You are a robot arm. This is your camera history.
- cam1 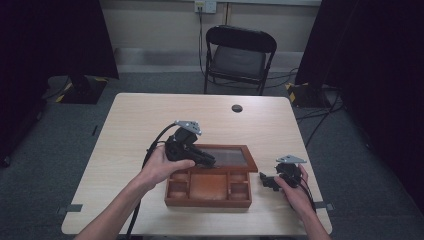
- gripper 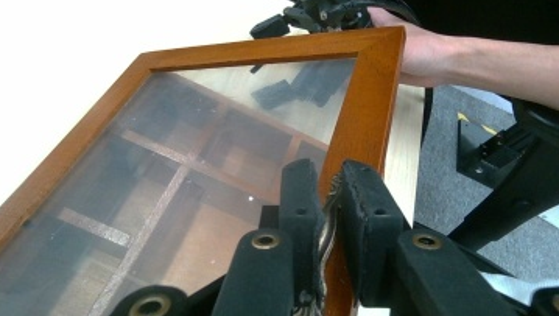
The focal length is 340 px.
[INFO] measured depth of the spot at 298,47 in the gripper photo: 23.3 cm.
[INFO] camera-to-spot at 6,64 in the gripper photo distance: 29.9 cm.
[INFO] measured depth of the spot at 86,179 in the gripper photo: 22.2 cm.
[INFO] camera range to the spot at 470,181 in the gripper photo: 147.7 cm.
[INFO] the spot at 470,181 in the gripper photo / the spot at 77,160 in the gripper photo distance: 159.9 cm.
